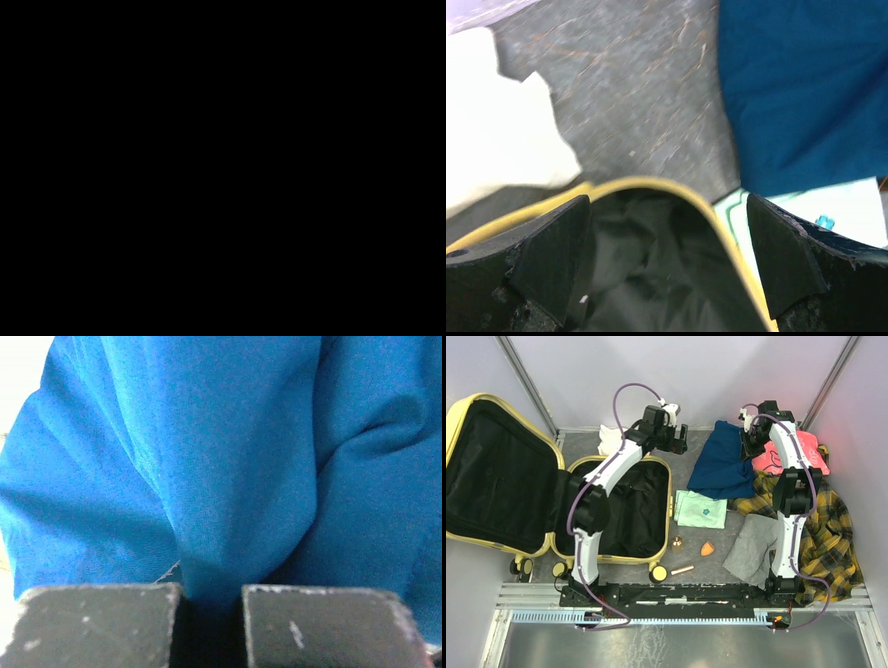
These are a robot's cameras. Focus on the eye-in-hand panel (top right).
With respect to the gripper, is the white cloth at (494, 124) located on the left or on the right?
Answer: left
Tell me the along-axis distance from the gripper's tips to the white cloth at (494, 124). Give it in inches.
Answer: 5.6 inches
